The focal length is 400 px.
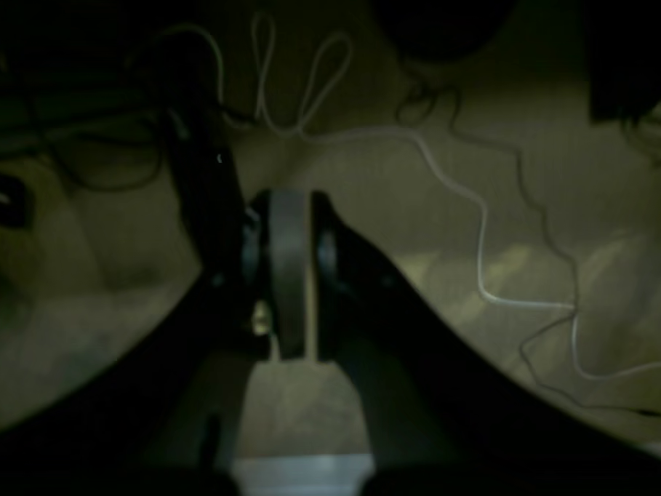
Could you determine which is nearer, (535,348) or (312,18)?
(312,18)

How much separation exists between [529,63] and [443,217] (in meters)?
0.282

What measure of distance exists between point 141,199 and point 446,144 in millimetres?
557

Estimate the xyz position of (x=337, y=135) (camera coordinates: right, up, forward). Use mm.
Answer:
(11, 199, 710)

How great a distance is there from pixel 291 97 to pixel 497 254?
49.7cm

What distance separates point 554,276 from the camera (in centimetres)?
83.4

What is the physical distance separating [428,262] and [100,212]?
25.23 inches

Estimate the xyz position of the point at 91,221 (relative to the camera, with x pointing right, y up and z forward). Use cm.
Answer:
(-45.3, 5.0, 72.5)

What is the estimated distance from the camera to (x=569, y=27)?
23.97 inches

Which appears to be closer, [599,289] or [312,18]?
[312,18]

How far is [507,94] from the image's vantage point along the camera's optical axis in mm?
665

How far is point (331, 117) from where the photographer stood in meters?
0.661

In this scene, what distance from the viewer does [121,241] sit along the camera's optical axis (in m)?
0.744

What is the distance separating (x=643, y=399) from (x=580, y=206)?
0.537m

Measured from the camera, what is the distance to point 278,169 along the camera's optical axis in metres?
0.736

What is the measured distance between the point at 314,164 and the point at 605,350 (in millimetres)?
754

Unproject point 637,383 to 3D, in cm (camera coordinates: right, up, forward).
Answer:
(69.5, -30.9, 94.5)

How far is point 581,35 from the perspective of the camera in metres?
0.614

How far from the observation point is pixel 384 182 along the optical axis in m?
0.751

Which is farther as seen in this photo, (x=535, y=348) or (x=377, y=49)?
(x=535, y=348)

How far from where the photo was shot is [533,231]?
79.2 centimetres
